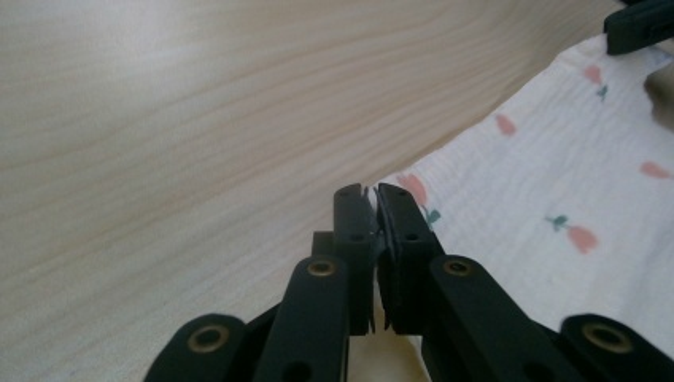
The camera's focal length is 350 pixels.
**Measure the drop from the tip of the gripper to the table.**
2.6 cm.

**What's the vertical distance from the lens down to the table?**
12.0 cm.

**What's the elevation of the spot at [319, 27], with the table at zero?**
0.0 cm.

